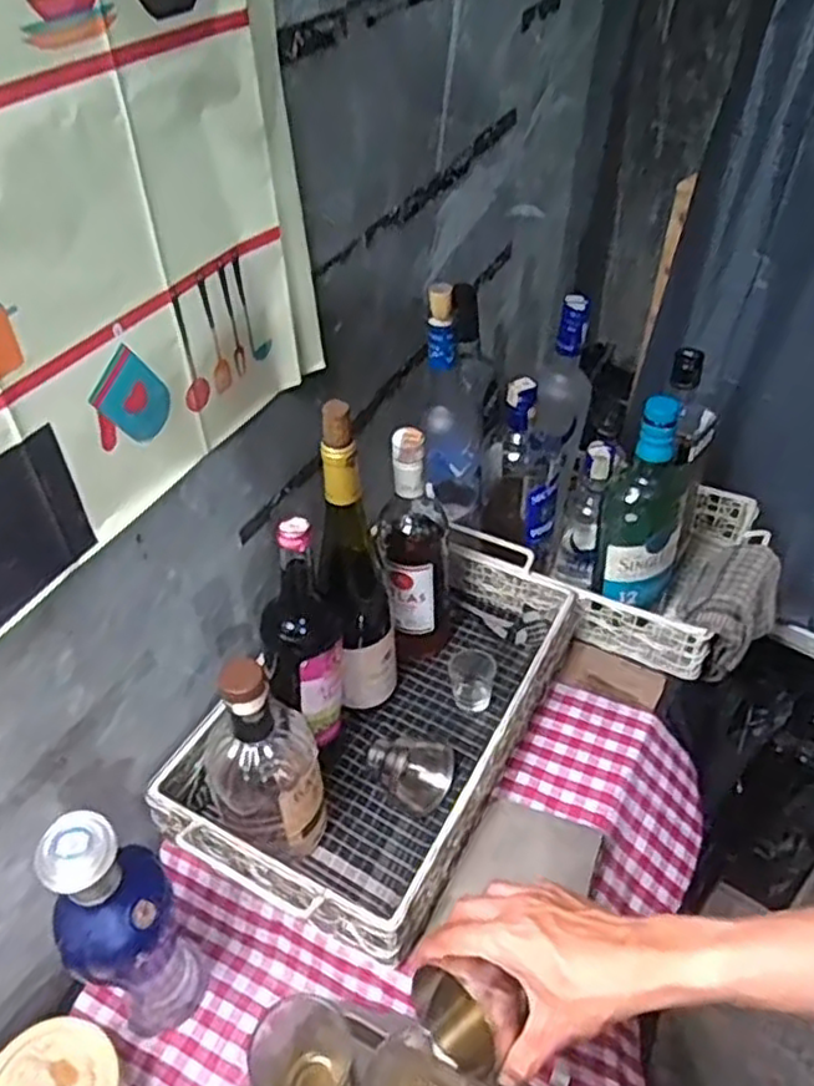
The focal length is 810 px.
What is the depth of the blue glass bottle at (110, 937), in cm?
61.8
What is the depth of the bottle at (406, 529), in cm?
83.6
